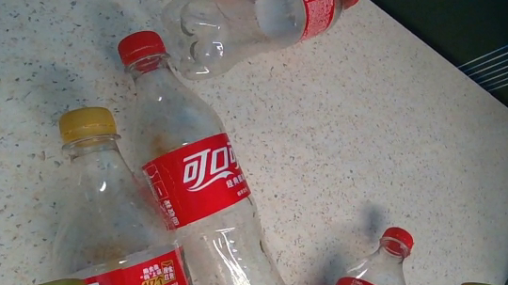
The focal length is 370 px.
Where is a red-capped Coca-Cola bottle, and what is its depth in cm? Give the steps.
Location: (184, 152)
Edge pixels: (171, 219), (248, 186)
Apparent size = √((248 - 171)² + (219 - 186)²) = 84 px
Real size ≈ 5.4 cm
Distance from the camera = focal length · real size / apparent size = 370 · 5.4 / 84 = 23.8 cm
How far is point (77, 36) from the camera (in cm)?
25.6
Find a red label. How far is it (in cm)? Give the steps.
Location: (197, 179)
Edge pixels: (157, 198), (237, 163)
Apparent size = √((237 - 157)² + (198 - 163)²) = 87 px
Real size ≈ 5.6 cm
Distance from the camera = focal length · real size / apparent size = 370 · 5.6 / 87 = 23.8 cm
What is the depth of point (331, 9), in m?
0.345
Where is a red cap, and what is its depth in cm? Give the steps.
Location: (143, 44)
Edge pixels: (120, 53), (161, 38)
Apparent size = √((161 - 120)² + (53 - 38)²) = 44 px
Real size ≈ 2.9 cm
Distance from the camera = focal length · real size / apparent size = 370 · 2.9 / 44 = 24.4 cm
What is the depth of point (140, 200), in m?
0.213
